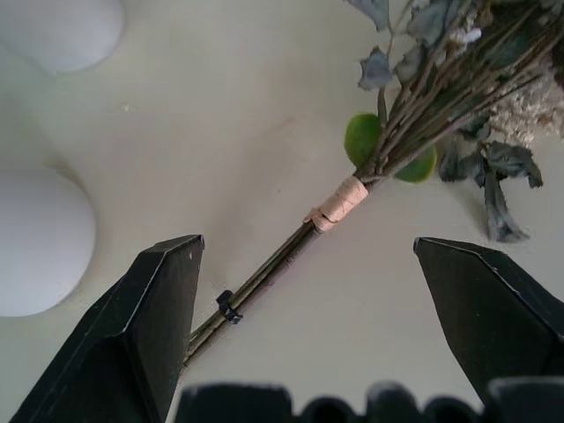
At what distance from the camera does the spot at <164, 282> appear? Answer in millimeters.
72 mm.

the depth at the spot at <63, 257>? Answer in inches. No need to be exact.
7 in.

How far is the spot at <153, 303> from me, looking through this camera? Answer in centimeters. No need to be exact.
7 cm.

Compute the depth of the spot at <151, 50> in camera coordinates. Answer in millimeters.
221 mm.

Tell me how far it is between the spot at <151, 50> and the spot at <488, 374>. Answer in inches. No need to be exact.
9 in.

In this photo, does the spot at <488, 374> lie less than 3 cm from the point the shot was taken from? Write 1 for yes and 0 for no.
0

